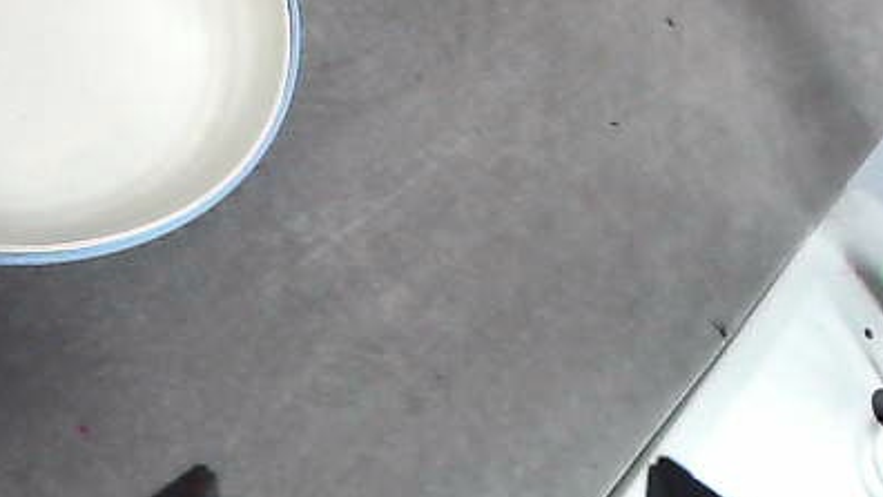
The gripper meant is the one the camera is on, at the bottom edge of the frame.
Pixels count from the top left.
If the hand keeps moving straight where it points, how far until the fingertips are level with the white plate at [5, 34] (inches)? Roughly 8.6 in.
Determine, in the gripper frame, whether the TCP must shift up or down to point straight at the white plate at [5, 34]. Up.
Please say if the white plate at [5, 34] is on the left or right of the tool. Left.
